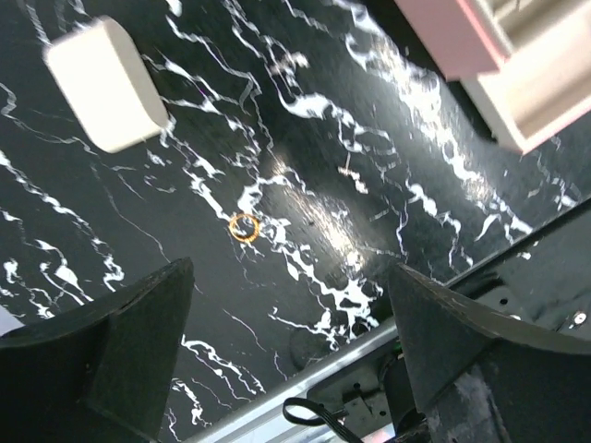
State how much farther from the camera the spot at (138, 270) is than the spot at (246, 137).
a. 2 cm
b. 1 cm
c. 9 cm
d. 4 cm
d
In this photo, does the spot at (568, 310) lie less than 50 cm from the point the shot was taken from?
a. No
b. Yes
b
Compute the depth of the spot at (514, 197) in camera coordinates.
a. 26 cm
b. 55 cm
a
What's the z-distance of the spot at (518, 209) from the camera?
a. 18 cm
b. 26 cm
b
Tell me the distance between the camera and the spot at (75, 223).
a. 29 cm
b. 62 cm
a
